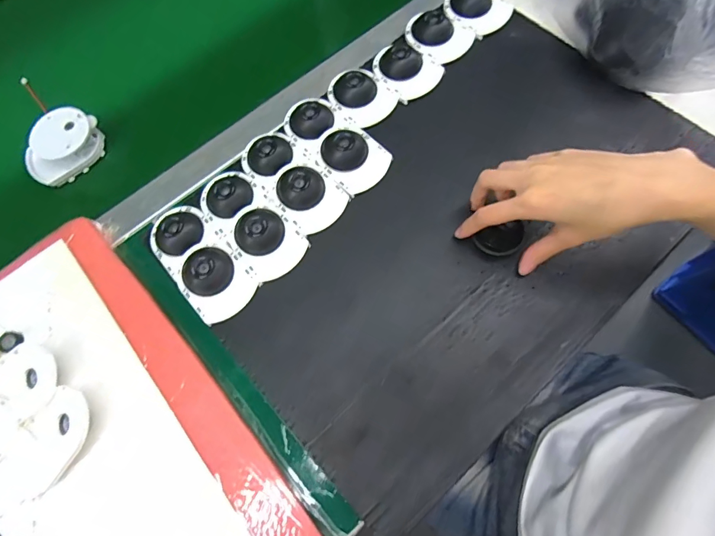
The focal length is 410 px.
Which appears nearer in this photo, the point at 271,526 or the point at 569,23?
the point at 271,526

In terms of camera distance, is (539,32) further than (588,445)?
Yes

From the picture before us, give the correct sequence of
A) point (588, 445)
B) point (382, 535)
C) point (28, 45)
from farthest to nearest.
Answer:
1. point (28, 45)
2. point (588, 445)
3. point (382, 535)

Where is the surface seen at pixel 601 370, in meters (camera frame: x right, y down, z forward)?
(0.291, 0.122, 0.489)

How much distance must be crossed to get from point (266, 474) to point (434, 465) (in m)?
0.14

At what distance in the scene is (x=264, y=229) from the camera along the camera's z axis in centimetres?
38.5

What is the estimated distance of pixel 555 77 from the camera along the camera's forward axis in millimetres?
444

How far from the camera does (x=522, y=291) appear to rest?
371mm

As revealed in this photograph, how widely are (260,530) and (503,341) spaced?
9.92 inches

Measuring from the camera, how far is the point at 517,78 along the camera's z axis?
0.45m

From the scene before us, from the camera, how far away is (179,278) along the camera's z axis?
38.9 cm

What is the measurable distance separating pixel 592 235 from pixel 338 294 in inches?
8.36

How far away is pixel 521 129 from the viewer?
432 millimetres

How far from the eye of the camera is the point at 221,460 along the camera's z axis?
33.6 cm

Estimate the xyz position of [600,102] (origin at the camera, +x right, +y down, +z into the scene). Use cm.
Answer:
(25.5, -17.3, 42.9)

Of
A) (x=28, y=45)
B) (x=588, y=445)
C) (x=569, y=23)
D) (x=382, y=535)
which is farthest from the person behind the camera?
(x=28, y=45)

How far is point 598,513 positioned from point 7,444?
473mm

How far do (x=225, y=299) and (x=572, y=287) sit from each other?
0.32 m

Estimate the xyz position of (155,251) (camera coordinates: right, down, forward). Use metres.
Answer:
(-0.197, -0.016, 0.401)

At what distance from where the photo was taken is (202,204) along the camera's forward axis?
0.41 meters

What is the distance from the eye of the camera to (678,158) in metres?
0.28

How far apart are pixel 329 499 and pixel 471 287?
0.707 feet
